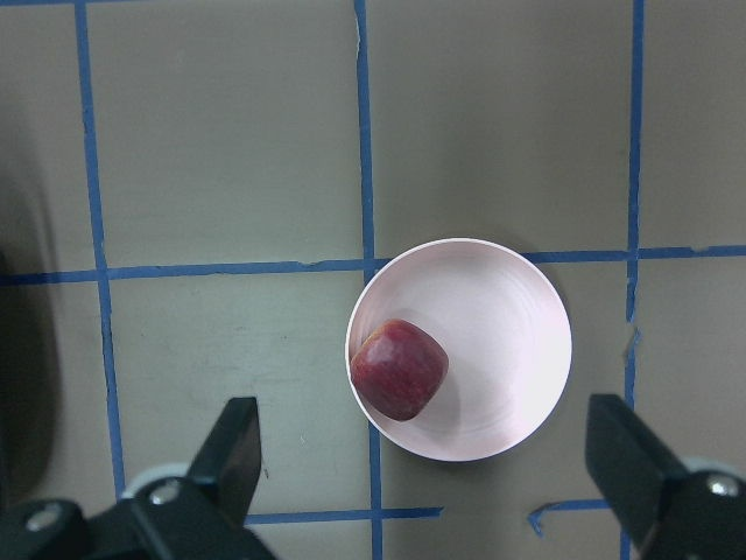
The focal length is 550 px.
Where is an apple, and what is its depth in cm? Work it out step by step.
Position in the image: (400, 364)
Edge pixels: (372, 404), (425, 333)
Span in the image = √((425 - 372)² + (404 - 333)²) = 89 px
Physical span ≈ 7.1 cm
Distance = focal length · physical span / span in the image = 550 · 7.1 / 89 = 43.9 cm
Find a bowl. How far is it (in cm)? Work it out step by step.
Position in the image: (491, 308)
Edge pixels: (345, 349), (570, 349)
Span in the image = 570 - 345 = 225 px
Physical span ≈ 19.6 cm
Distance = focal length · physical span / span in the image = 550 · 19.6 / 225 = 47.9 cm
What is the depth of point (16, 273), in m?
0.485
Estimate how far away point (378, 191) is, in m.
0.485
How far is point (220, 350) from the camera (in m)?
0.497
